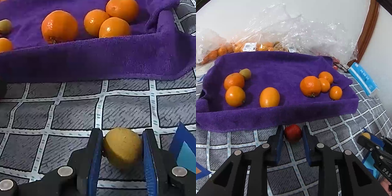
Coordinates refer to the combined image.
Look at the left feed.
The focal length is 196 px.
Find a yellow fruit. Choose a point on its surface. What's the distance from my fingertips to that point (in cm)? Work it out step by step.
Where the fingertips would meet: at (123, 138), depth ≈ 12.9 cm
Yellow fruit: at (122, 147), depth ≈ 10.4 cm
Ahead = object depth - fingertip depth = 10.4 - 12.9 = -2.5 cm
Right of the fingertips ≈ -0.1 cm
Down from the fingertips ≈ -0.2 cm
Distance = sqrt(ahead^2 + right^2 + down^2) = sqrt((-2.5)^2 + (-0.1)^2 + (-0.2)^2) = 2.5 cm
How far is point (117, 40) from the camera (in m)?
0.159
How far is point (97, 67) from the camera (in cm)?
17.2
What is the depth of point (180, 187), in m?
0.068
